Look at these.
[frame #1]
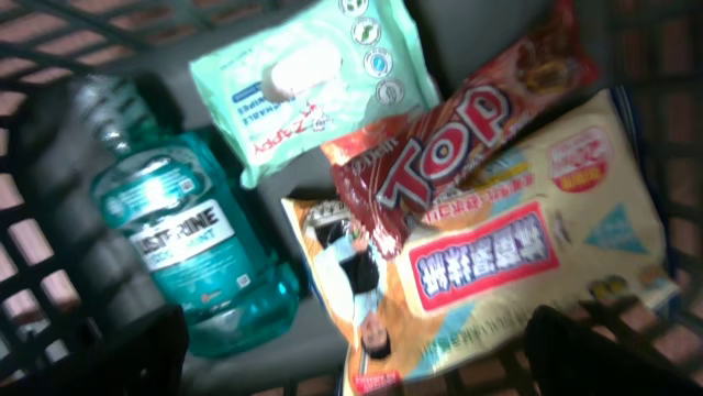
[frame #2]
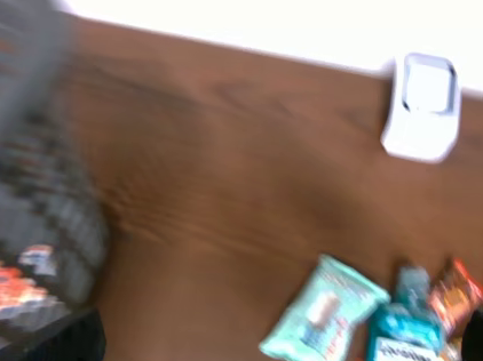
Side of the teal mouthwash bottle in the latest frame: right.
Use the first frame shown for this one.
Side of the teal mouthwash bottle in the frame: left.
